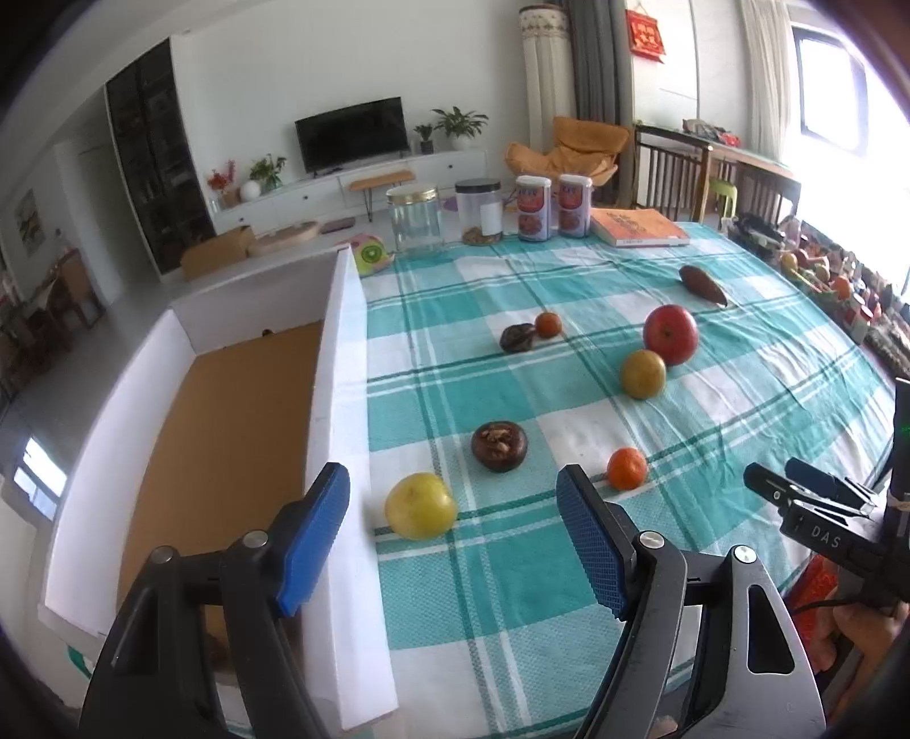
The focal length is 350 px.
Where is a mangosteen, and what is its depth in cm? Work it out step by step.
Pixel: (498, 445)
Edge pixels: (470, 449), (527, 445)
Apparent span = sqrt((527 - 470)**2 + (449 - 445)**2) = 57 px
Actual span ~ 4.6 cm
Depth = focal length * actual span / apparent span = 350 * 4.6 / 57 = 28.2 cm
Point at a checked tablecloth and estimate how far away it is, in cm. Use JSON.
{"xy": [739, 364], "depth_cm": 32.8}
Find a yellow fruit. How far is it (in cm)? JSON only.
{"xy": [420, 506], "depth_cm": 22.1}
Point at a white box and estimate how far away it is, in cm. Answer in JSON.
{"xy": [336, 398], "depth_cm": 22.7}
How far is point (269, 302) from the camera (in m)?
0.429
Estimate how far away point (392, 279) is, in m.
0.545
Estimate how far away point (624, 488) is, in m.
0.238
